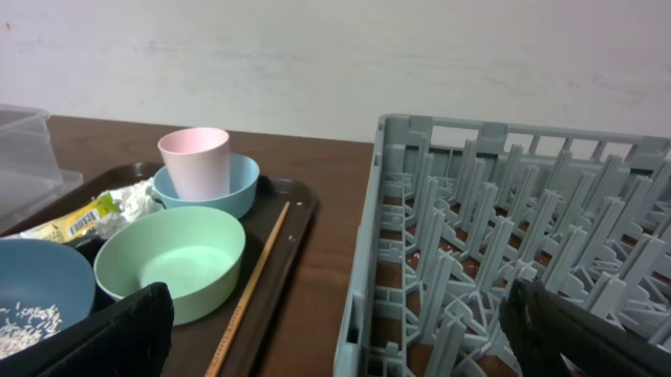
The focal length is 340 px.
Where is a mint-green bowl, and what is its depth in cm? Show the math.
Location: (178, 247)
Opposite edges: (117, 233), (236, 283)
Size in the image = sqrt((236 - 117)**2 + (283 - 233)**2) = 129 px
Real size ~ 11.7 cm
Depth = focal length * real size / size in the image = 340 * 11.7 / 129 = 30.8 cm
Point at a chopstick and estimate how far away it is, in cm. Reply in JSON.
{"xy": [234, 324], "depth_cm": 27.4}
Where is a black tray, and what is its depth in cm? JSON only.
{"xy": [196, 335], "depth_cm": 26.5}
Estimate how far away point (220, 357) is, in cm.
24.9
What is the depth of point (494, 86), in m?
0.529
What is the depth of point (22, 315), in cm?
27.4
